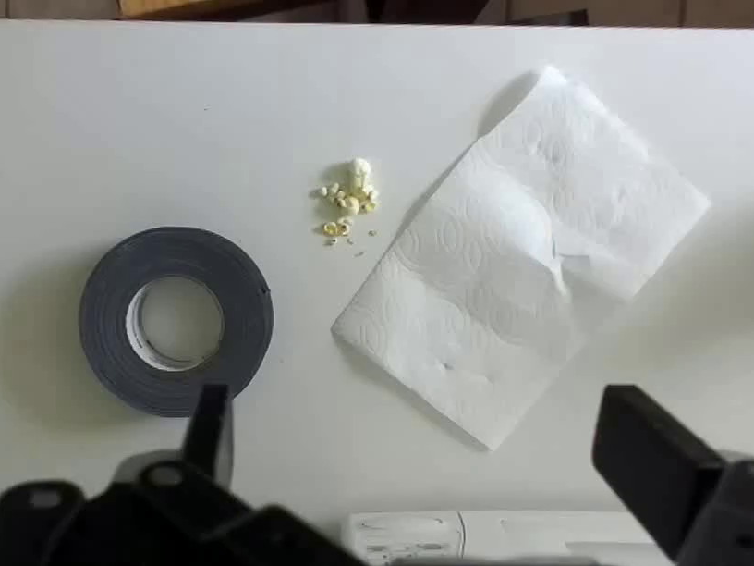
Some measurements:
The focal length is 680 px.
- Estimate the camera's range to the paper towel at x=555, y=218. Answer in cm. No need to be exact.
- about 55 cm
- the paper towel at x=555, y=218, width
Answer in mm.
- about 174 mm
